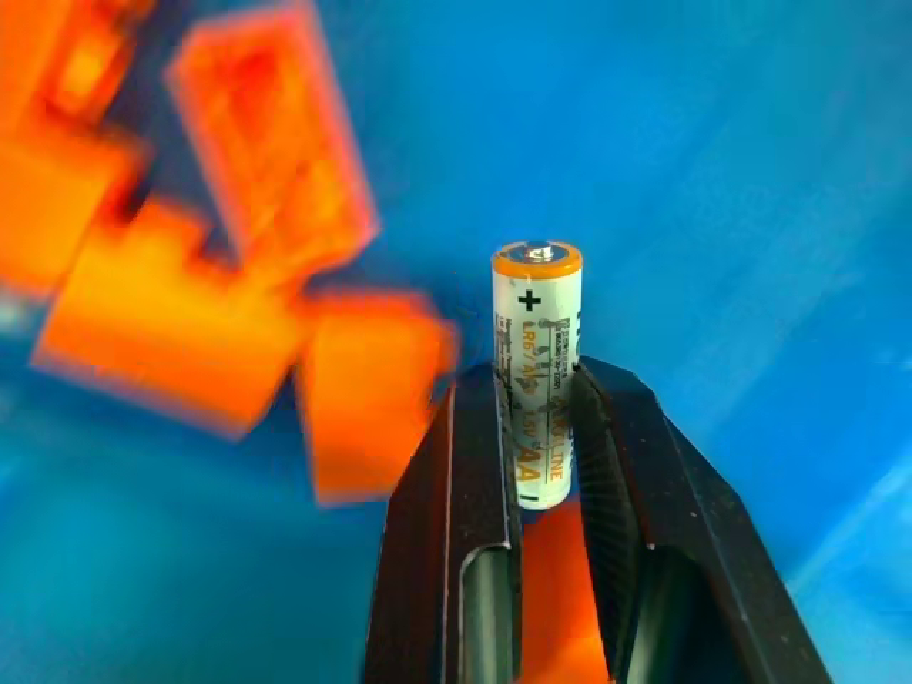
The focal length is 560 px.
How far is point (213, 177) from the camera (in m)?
0.092
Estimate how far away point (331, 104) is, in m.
0.091
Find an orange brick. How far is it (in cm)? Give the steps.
Location: (378, 349)
Edge pixels: (299, 397), (429, 397)
Apparent span = 429 − 299 = 130 px
Actual span ≈ 2.3 cm
Depth = focal length × actual span / apparent span = 560 × 2.3 / 130 = 9.9 cm
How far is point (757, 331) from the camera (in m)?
0.121
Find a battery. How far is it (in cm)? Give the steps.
Location: (536, 274)
Edge pixels: (496, 375), (572, 375)
Apparent span = 572 − 496 = 76 px
Actual span ≈ 1.2 cm
Depth = focal length × actual span / apparent span = 560 × 1.2 / 76 = 8.8 cm
